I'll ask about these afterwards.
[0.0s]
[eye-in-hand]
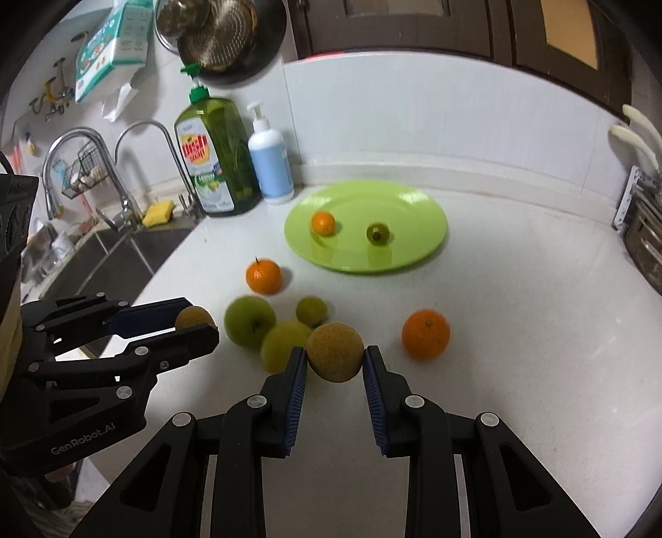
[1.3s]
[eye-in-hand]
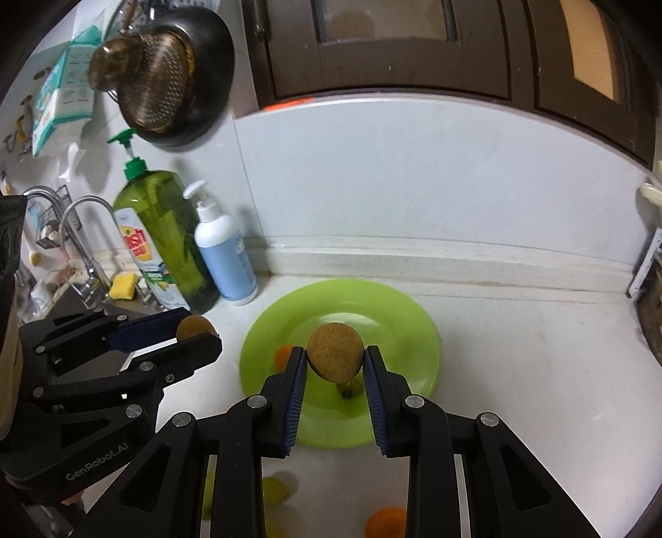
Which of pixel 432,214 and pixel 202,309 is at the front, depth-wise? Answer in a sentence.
From the camera's viewpoint, the closer of pixel 432,214 and pixel 202,309 is pixel 432,214.
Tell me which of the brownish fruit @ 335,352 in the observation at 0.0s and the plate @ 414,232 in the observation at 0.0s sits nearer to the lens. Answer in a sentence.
The nearer to the camera, of the brownish fruit @ 335,352 in the observation at 0.0s and the plate @ 414,232 in the observation at 0.0s, is the brownish fruit.
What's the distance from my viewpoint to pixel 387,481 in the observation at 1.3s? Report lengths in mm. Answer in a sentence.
Relative to the camera, pixel 387,481 in the observation at 1.3s sits at a depth of 173 mm.
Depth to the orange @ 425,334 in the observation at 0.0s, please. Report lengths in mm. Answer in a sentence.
The orange @ 425,334 in the observation at 0.0s is at a depth of 190 mm.
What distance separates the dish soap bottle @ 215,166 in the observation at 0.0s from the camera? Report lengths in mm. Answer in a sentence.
The dish soap bottle @ 215,166 in the observation at 0.0s is at a depth of 355 mm.
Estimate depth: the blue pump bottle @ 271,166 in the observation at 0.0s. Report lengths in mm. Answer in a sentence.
Measured from the camera, the blue pump bottle @ 271,166 in the observation at 0.0s is 378 mm away.
